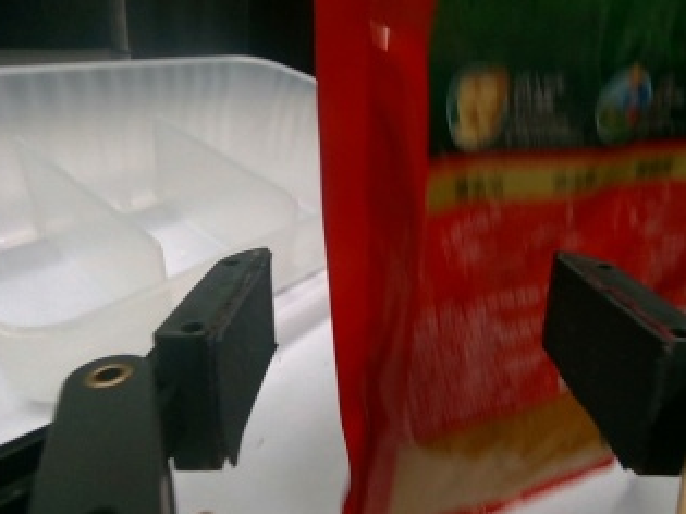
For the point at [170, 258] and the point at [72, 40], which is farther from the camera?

I think the point at [72, 40].

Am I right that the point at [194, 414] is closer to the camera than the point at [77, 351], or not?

Yes.

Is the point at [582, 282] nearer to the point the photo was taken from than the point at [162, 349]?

No.

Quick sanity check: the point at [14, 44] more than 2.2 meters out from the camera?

No.

